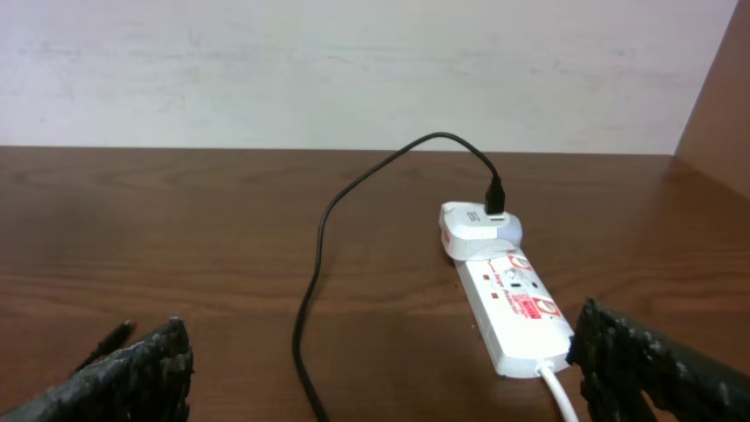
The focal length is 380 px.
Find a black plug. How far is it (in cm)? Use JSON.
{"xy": [496, 194], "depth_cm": 33.8}
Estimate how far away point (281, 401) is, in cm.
25.2
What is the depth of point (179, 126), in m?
0.59
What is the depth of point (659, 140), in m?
0.63
